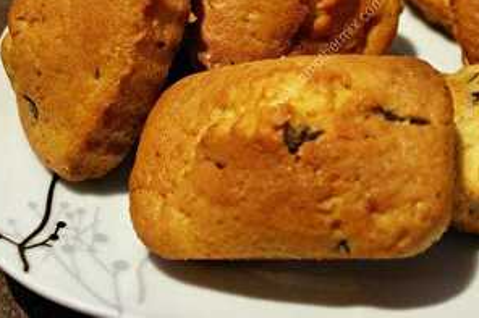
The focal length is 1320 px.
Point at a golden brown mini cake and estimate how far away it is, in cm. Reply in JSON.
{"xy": [298, 162], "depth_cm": 36.9}
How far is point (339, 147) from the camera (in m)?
0.37
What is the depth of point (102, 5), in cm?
39.6
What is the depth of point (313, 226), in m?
0.37
